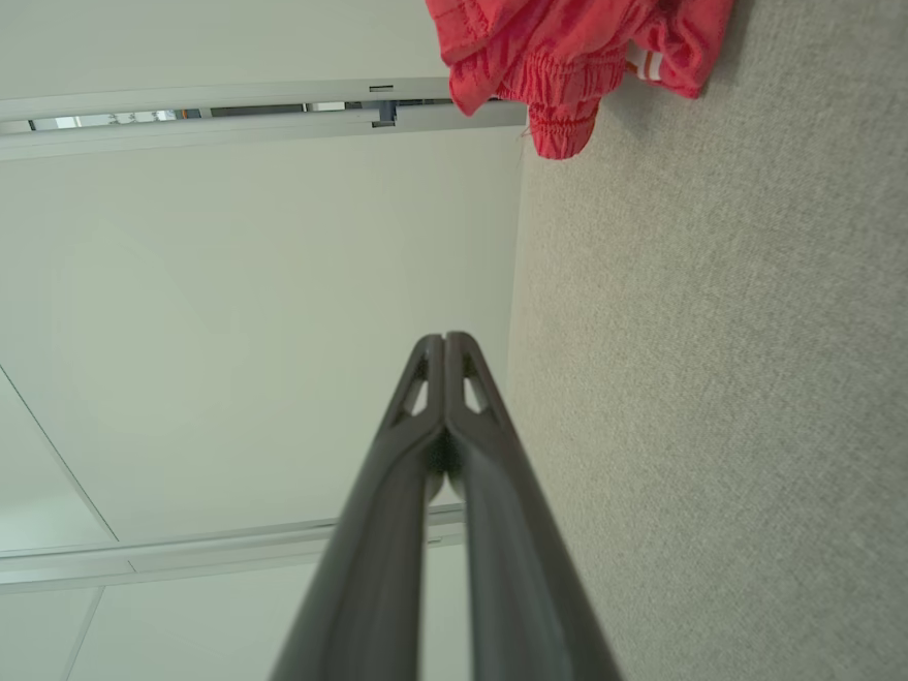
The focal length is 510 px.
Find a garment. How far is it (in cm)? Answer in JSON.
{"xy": [550, 2], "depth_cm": 17.2}
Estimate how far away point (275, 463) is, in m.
1.161
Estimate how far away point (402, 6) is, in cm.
69.0
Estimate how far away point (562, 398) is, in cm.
36.4
